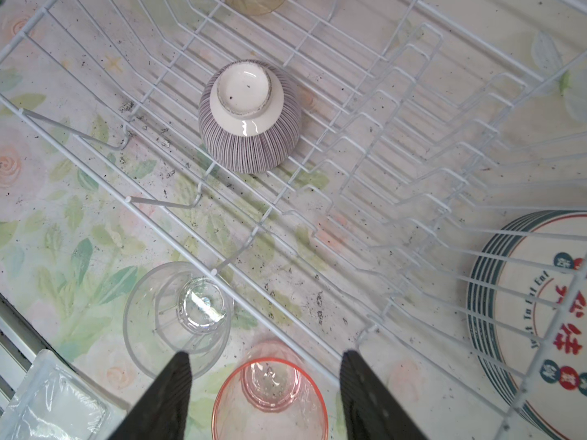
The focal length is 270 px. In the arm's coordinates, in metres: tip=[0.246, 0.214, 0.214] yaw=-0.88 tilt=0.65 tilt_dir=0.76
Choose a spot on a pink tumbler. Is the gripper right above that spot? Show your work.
Pink tumbler: at (269, 392)
Going straight down, the gripper lands at: (272, 298)
Gap right in the image ≈ -0.004 m
Gap up in the image ≈ -0.089 m
Image right, in the arm's axes = (cos(yaw), sin(yaw)) = (cos(-0.88), sin(-0.88)) = (0.637, -0.771)
Image up, in the arm's axes = (-sin(yaw), cos(yaw)) = (0.771, 0.637)
Move = gap right · image right + gap up · image up = -0.004 · (0.637, -0.771) + (-0.089) · (0.771, 0.637) = (-0.071, -0.054) m
New position = tip + move = (0.246, 0.214) + (-0.071, -0.054) = (0.175, 0.160) m
Length of the move = √((-0.071)² + (-0.054)²) = 0.089 m
Lined up (within 0.02 m)? 0.089 ≥ 0.02, so no
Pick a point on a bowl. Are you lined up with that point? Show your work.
Bowl: at (249, 119)
Going straight down, the gripper lands at: (272, 298)
Gap right in the image ≈ -0.018 m
Gap up in the image ≈ 0.151 m
Image right, in the arm's axes = (cos(yaw), sin(yaw)) = (cos(-0.88), sin(-0.88)) = (0.637, -0.771)
Image up, in the arm's axes = (-sin(yaw), cos(yaw)) = (0.771, 0.637)
Move = gap right · image right + gap up · image up = -0.018 · (0.637, -0.771) + 0.151 · (0.771, 0.637) = (0.105, 0.110) m
New position = tip + move = (0.246, 0.214) + (0.105, 0.110) = (0.351, 0.324) m
Length of the move = √(0.105² + 0.110²) = 0.152 m
Lined up (within 0.02 m)? 0.152 ≥ 0.02, so no
